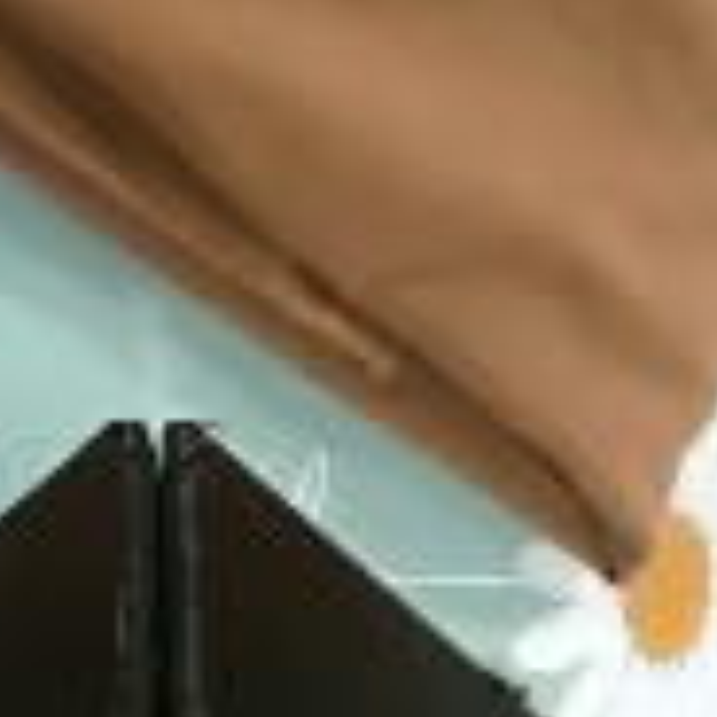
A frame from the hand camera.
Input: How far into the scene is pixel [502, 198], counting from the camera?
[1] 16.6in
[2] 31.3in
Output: 1
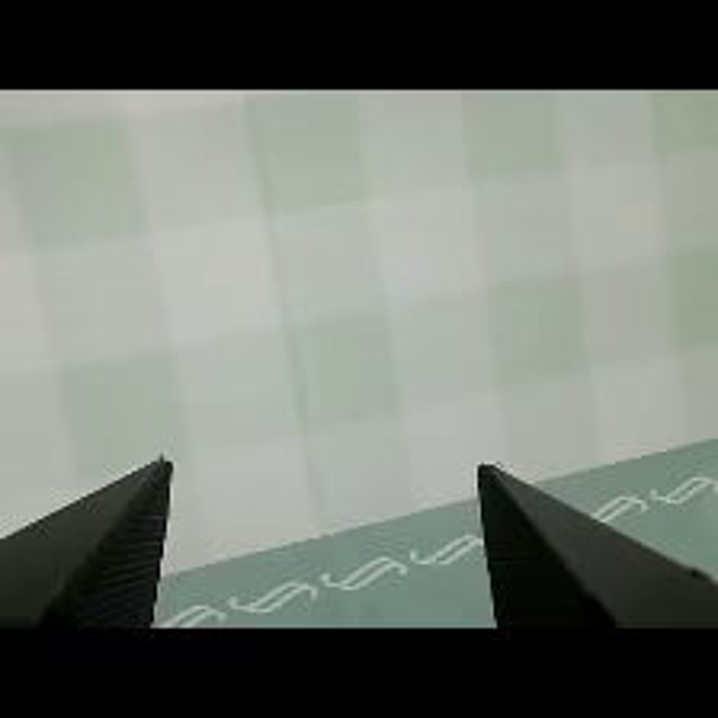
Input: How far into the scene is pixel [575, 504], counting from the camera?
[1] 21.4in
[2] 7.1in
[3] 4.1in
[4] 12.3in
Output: 4
